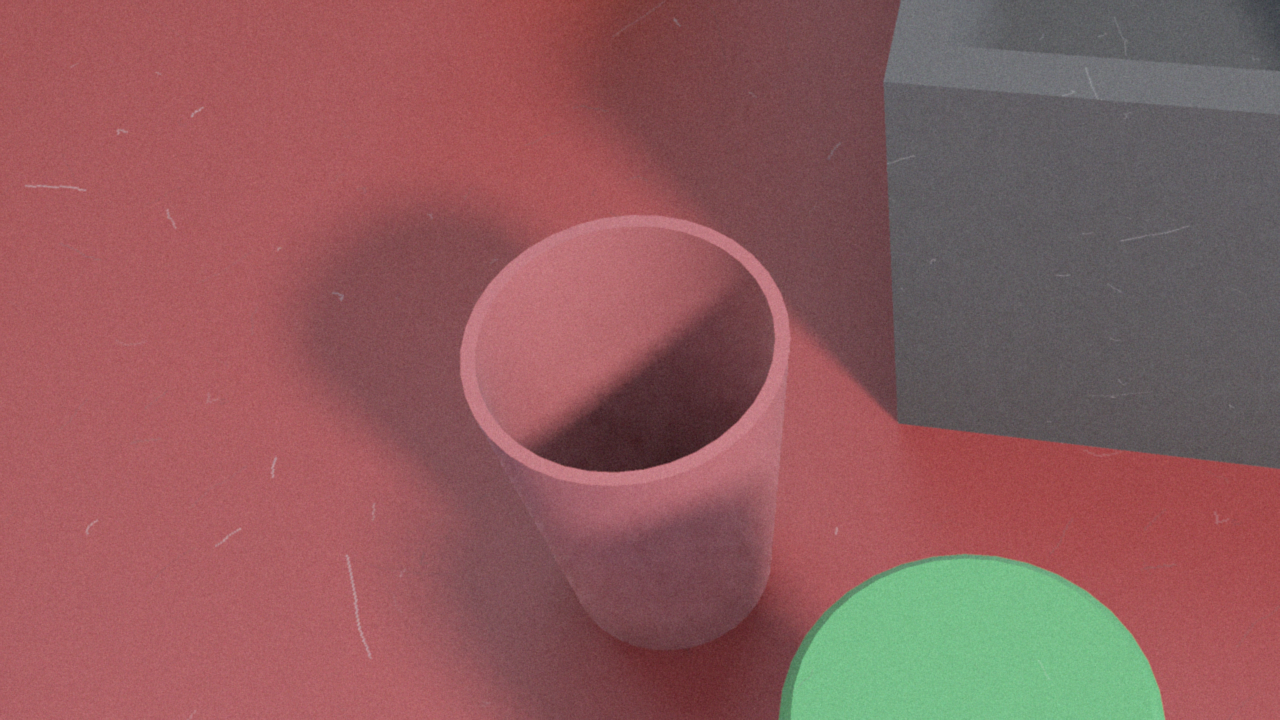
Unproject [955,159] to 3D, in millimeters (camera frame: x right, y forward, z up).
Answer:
(63, 423, 40)

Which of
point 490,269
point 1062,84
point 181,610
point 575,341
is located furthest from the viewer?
point 490,269

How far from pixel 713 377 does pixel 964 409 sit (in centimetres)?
6.7

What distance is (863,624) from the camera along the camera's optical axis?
0.33m

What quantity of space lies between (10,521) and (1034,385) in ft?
0.82

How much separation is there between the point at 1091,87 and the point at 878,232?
14.2 cm

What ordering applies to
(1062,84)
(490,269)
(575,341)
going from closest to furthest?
(1062,84) → (575,341) → (490,269)

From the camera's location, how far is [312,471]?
1.701 ft

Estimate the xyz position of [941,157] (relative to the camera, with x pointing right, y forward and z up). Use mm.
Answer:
(61, 423, 41)

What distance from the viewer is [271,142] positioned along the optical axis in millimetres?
584

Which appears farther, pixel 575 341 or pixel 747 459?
pixel 575 341

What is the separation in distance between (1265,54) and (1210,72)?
16.7 centimetres

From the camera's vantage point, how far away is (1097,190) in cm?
42.1

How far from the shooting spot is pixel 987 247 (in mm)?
443

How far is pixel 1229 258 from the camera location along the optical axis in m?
0.43

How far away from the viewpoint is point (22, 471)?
0.53 meters

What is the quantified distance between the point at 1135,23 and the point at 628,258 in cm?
19.4

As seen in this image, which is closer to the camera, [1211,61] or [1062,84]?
[1062,84]

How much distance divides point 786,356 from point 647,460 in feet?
0.29

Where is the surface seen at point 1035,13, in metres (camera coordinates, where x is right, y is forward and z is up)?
(0.108, 0.573, 0.094)

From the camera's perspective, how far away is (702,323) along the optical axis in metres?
0.46

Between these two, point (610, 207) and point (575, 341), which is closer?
point (575, 341)

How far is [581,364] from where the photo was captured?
0.46 m
